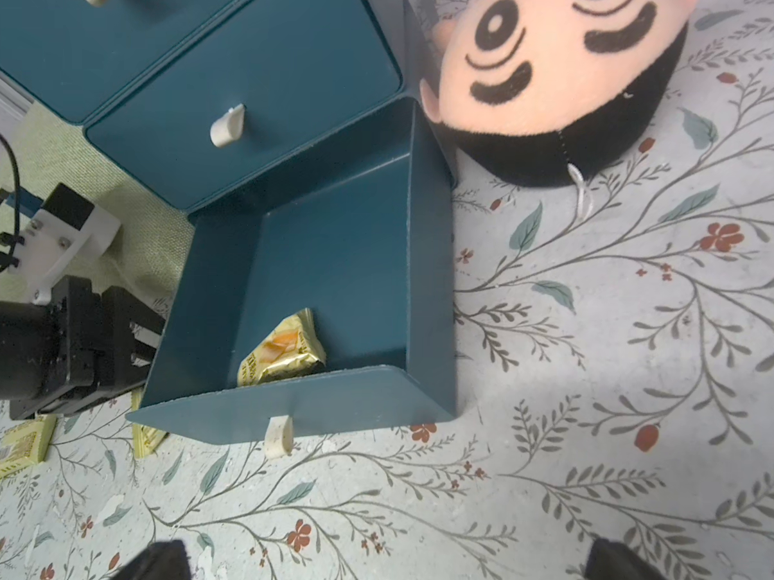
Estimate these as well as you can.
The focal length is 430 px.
From the camera's view, which side of the plush toy should you push, right or left, to slide it toward the teal drawer chest?
Right
Trimming the image upward from its lower edge, which of the yellow cookie packet at 286,354 or the plush toy is the first to be trimmed off?
The yellow cookie packet
Mirror this picture across its horizontal midline: is the plush toy now right or left of centre?
Right
